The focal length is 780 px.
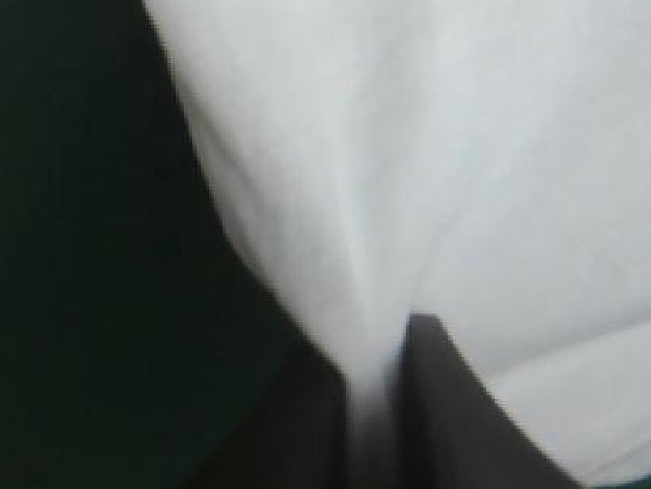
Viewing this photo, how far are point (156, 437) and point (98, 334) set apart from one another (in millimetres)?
28

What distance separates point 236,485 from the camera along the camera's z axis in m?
0.076

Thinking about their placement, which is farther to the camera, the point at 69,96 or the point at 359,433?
the point at 69,96

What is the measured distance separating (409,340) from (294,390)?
20mm

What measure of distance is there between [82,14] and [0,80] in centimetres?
1.8

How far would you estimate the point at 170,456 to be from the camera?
17.7 cm

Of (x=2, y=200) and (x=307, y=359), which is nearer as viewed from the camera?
(x=307, y=359)

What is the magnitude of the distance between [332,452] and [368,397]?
21 mm

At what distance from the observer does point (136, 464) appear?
0.578 ft

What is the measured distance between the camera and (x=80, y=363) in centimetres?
16.3

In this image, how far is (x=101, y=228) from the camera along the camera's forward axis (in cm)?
15.2

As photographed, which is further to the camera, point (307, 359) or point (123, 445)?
point (123, 445)

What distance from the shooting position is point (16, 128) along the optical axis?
140 millimetres

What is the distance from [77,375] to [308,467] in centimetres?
9.7

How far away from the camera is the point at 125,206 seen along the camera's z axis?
150 millimetres

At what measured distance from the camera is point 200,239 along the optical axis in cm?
15.6

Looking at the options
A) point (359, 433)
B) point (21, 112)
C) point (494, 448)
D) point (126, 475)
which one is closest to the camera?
point (494, 448)

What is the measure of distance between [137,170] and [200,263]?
23 mm

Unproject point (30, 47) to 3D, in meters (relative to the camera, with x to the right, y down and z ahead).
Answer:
(-0.050, -0.034, 0.134)

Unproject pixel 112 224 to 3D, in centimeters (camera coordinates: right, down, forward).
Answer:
(-4.0, -0.4, 15.2)

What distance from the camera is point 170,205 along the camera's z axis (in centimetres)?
15.2

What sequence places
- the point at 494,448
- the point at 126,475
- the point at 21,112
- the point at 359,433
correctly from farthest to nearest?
the point at 126,475 → the point at 21,112 → the point at 359,433 → the point at 494,448

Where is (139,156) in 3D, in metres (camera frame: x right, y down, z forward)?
(-0.035, -0.017, 0.146)
